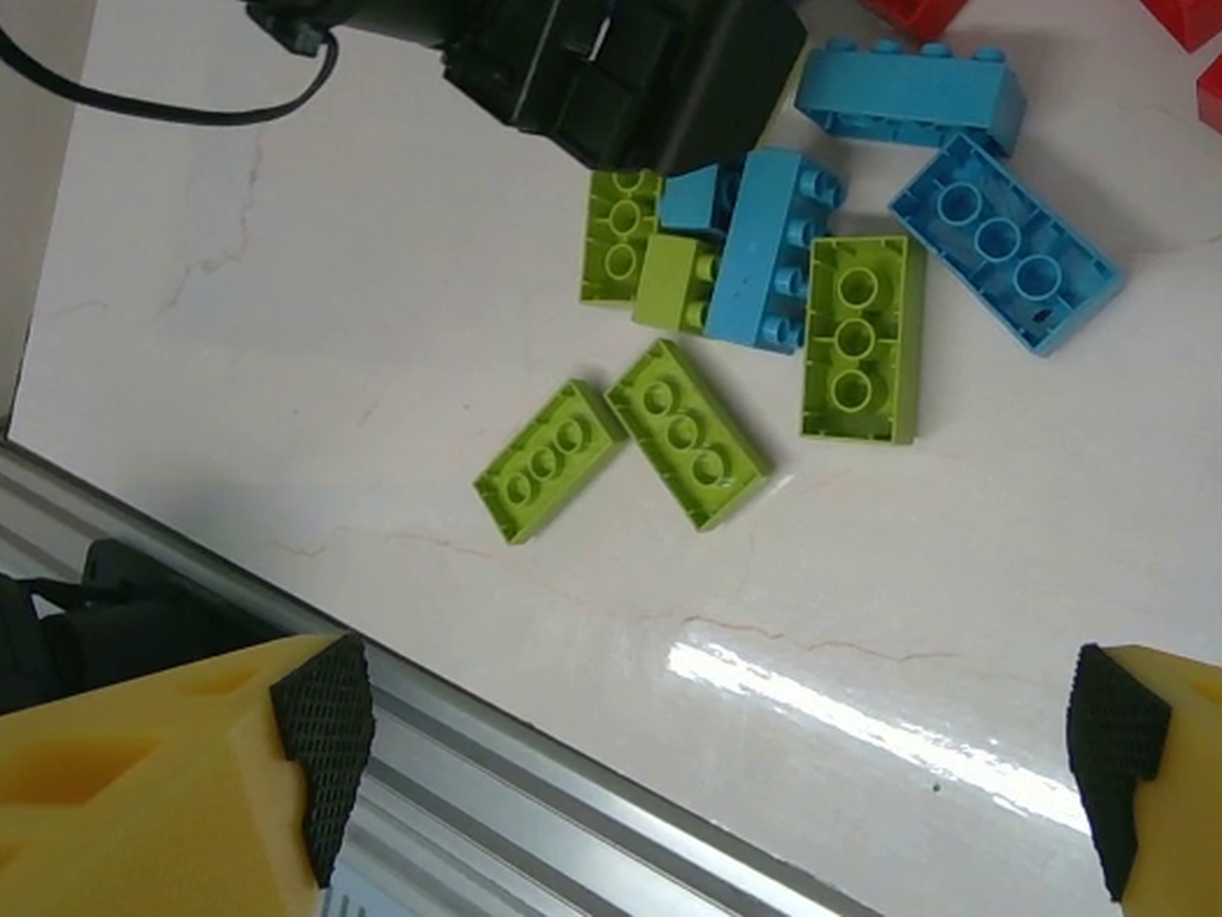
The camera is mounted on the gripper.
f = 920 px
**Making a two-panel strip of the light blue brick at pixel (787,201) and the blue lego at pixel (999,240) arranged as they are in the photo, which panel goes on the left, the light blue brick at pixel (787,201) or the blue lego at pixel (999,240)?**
The light blue brick.

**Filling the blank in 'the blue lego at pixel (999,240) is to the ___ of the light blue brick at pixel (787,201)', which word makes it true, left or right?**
Right.

